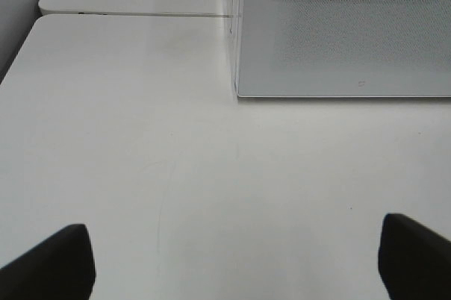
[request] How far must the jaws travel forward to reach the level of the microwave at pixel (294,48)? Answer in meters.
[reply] About 0.393 meters
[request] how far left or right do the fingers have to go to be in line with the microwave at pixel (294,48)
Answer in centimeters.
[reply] Right: 7.9 centimeters
